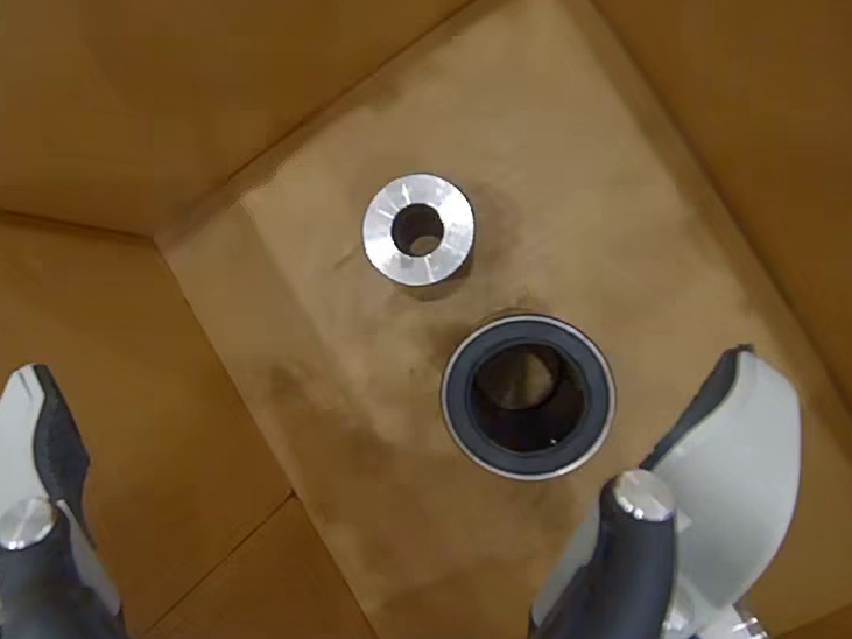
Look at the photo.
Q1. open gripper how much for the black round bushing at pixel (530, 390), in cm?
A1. 6 centimeters

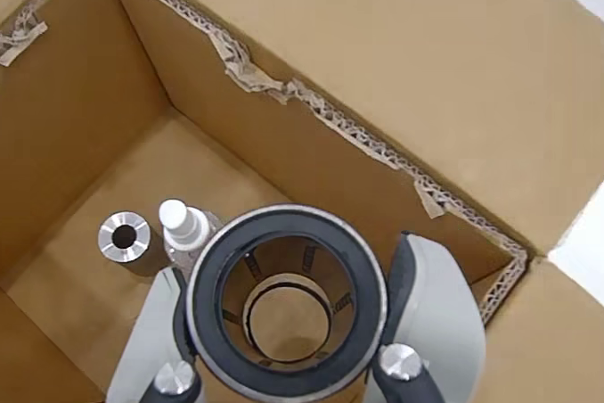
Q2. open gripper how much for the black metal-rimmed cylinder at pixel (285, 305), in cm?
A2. 5 centimeters

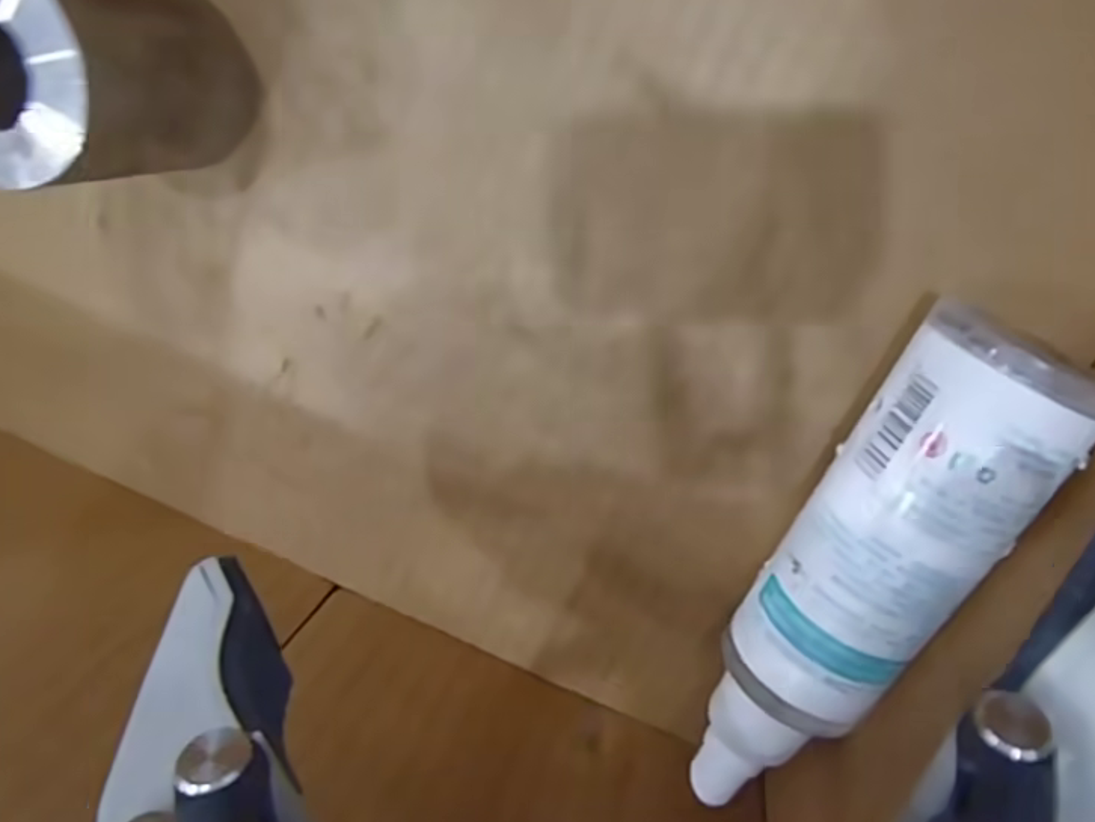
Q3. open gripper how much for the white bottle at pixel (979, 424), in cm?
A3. 4 centimeters

